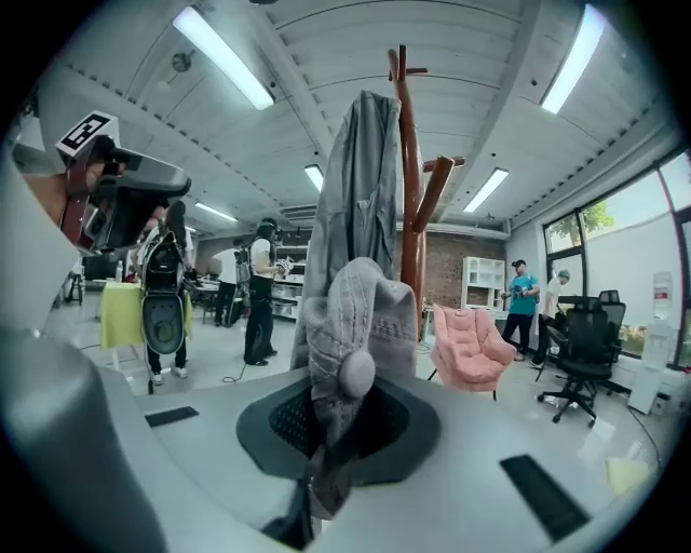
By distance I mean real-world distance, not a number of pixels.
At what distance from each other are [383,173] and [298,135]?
2.448m

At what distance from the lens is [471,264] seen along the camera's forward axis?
3.245 metres

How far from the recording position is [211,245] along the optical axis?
4609 millimetres

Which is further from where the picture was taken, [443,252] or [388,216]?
[443,252]

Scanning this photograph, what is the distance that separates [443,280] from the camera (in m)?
3.675

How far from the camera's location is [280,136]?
1.735 metres

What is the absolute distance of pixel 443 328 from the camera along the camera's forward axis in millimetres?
1397

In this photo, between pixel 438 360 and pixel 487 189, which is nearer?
pixel 438 360

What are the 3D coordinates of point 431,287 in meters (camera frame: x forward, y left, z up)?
(3.731, -2.087, -0.234)

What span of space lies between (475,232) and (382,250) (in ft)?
14.850

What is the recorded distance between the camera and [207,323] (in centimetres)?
271.4

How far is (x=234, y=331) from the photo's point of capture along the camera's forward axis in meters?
2.659

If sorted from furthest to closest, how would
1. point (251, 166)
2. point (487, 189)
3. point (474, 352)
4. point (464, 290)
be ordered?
point (464, 290)
point (251, 166)
point (487, 189)
point (474, 352)

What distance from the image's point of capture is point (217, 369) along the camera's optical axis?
143.8 centimetres

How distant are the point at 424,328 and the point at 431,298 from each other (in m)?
0.850

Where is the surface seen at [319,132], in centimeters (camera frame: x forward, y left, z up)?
(154.3, 32.2, 173.5)

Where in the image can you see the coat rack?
(407,161)

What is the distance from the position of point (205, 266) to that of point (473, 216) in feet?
26.356

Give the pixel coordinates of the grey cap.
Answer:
(356,312)
